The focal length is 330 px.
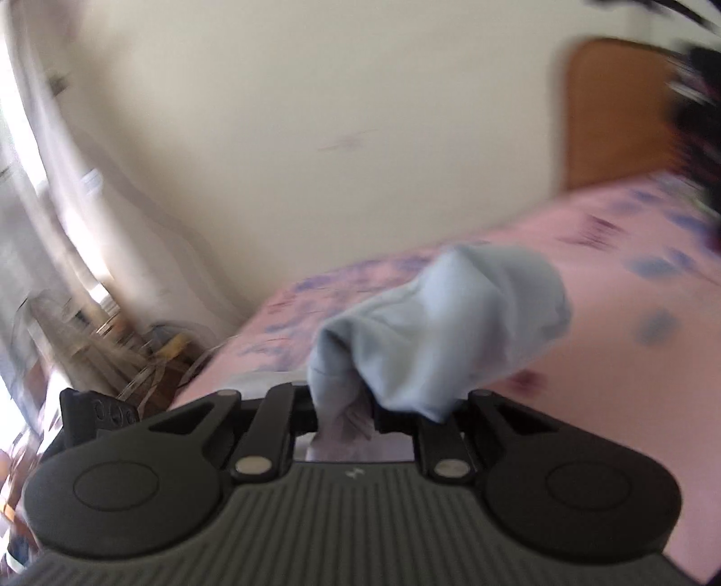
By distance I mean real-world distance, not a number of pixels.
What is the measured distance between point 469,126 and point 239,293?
67.8 centimetres

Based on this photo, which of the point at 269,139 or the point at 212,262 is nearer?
the point at 269,139

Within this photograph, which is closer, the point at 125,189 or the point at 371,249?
the point at 371,249

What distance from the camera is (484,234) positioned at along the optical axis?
1.416ft

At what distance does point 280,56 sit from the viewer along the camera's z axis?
1.341 feet

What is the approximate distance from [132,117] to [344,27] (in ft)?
1.941

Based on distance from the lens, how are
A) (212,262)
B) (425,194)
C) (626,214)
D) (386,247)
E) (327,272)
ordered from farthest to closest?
(212,262) → (327,272) → (386,247) → (425,194) → (626,214)

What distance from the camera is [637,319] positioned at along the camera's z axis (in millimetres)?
171

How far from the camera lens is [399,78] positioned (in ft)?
1.228

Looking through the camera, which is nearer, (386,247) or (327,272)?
(386,247)

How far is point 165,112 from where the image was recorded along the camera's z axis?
56.5 cm

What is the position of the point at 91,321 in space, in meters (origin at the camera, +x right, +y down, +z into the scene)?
(-0.938, 0.109, 0.935)

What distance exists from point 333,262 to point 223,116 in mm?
351

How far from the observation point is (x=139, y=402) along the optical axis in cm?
67.5

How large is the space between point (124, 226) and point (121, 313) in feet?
1.243

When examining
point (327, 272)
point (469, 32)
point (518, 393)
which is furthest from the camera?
point (327, 272)

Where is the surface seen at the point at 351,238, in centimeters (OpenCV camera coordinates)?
(0.0, -9.2, 57.8)

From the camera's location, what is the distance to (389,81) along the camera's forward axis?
0.382 m

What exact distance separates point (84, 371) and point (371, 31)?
2.937 ft

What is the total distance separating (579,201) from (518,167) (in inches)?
3.78

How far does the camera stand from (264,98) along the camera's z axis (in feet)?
1.541

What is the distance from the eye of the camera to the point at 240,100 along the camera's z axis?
0.488m

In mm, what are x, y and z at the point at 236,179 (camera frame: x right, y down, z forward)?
(-225, -219, 604)
